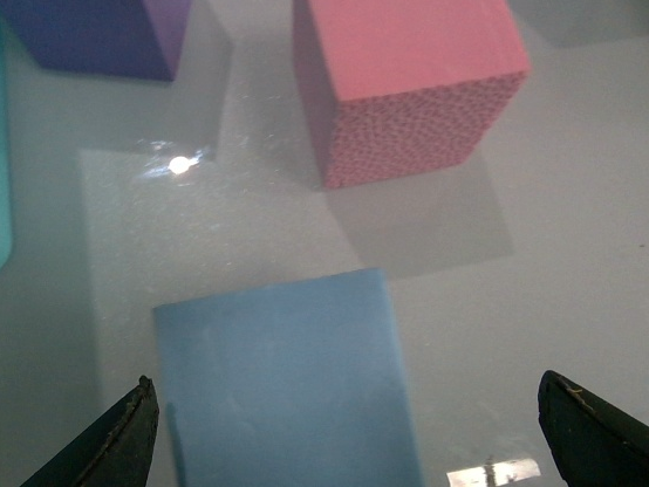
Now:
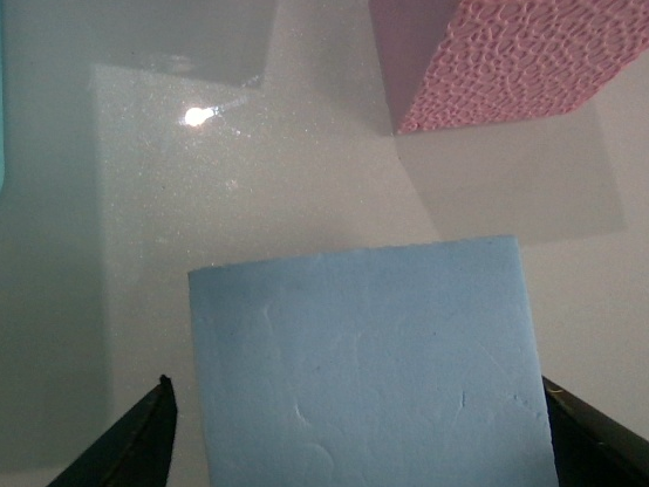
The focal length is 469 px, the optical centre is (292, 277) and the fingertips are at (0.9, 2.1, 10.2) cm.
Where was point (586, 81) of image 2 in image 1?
[460, 143]
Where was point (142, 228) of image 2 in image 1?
[123, 278]
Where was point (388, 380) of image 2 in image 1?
[294, 375]
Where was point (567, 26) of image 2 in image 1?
[424, 112]
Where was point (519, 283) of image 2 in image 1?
[385, 301]
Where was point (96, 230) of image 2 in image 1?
[86, 281]
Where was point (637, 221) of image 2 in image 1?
[522, 247]
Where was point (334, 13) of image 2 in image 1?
[271, 97]
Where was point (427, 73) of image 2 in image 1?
[331, 148]
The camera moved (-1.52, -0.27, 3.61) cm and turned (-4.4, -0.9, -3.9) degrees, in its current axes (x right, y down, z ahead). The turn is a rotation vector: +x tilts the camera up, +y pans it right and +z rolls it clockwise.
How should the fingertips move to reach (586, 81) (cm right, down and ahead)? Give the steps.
Same point in image 1: (460, 143)
Lens distortion: small
Corrected for the turn = (460, 143) rotated by (4.4, 0.9, 3.9) degrees = (483, 115)
Disparity in x = 483 - 586 = -103 px
Pixels from centre = 483 - 292 = 191 px
Depth = (focal length * move right - pixels from centre * move ahead) / disparity = (469 * (-1.52) - 191 * 3.61) / (-103) = (-712.88 - 689.51) / (-103) = -1402.39 / (-103) = 13.6 cm
Right of the camera = (x - centre x) * depth / focal length = (586 - 292) * 13.6 / 469 = 8.5 cm
Down from the camera = (y - centre y) * depth / focal length = (81 - 277) * 13.6 / 469 = -5.7 cm
Offset = (right, down, depth) - fingertips = (8.5, -5.7, 13.6) - (0.9, 2.1, 10.2) = (7.6, -7.8, 3.4) cm
Between the fingers? no
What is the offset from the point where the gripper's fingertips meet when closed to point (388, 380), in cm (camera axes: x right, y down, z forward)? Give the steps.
Same point in image 1: (294, 375)
Lens distortion: small
Corrected for the turn = (294, 375) rotated by (4.4, 0.9, 3.9) degrees = (296, 338)
Disparity in x = 296 - 388 = -92 px
Pixels from centre = 296 - 292 = 4 px
Depth = (focal length * move right - pixels from centre * move ahead) / disparity = (469 * (-1.52) - 4 * 3.61) / (-92) = (-712.88 - 14.44) / (-92) = -727.32 / (-92) = 7.9 cm
Right of the camera = (x - centre x) * depth / focal length = (388 - 292) * 7.9 / 469 = 1.6 cm
Down from the camera = (y - centre y) * depth / focal length = (380 - 277) * 7.9 / 469 = 1.7 cm
Offset = (right, down, depth) - fingertips = (1.6, 1.7, 7.9) - (0.9, 2.1, 10.2) = (0.7, -0.4, -2.3) cm
Between the fingers? maybe
